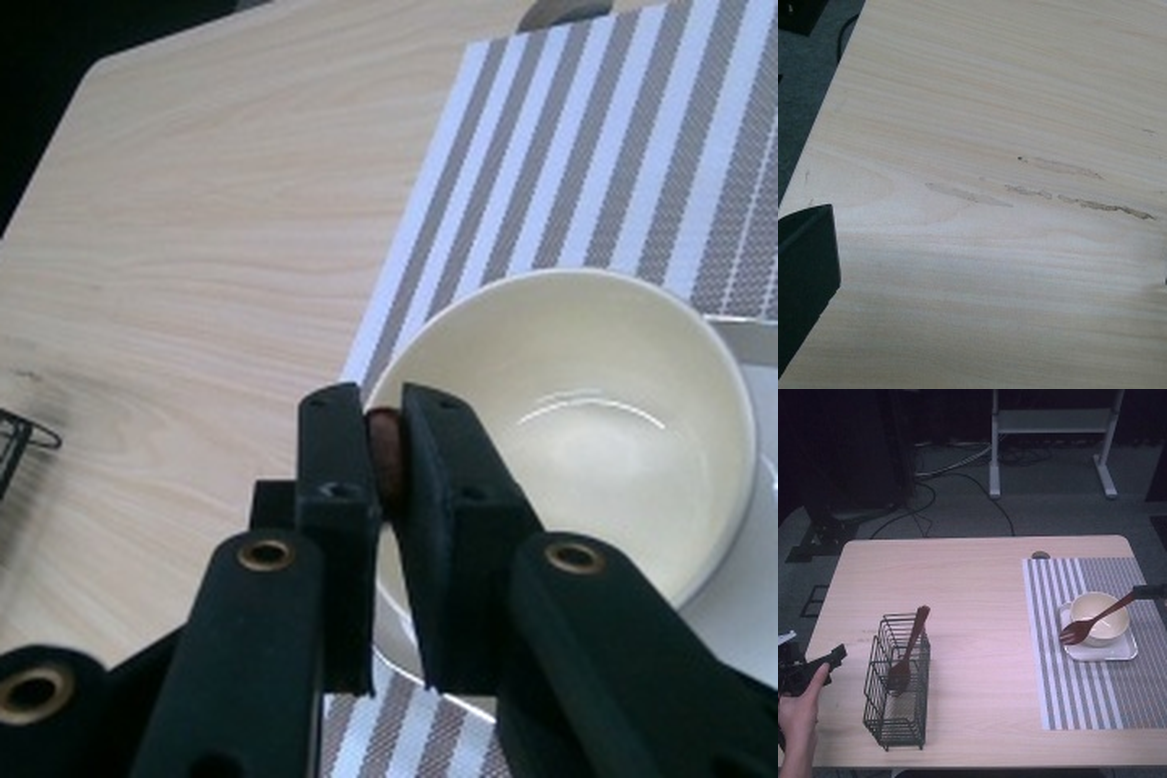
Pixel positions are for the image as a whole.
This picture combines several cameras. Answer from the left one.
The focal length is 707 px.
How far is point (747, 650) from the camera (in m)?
0.210
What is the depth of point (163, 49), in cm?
64.7
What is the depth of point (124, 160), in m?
0.608
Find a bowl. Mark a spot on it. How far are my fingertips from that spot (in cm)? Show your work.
Where the fingertips would meet: at (363, 430), depth ~ 11.2 cm
Bowl: at (595, 404), depth ~ 25.3 cm
Ahead = object depth - fingertip depth = 25.3 - 11.2 = 14.1 cm
Right of the fingertips ~ 9.5 cm
Down from the fingertips ~ -0.1 cm
Total distance = sqrt(ahead**2 + right**2 + down**2) = sqrt(14.1**2 + 9.5**2 + (-0.1)**2) = 17.0 cm
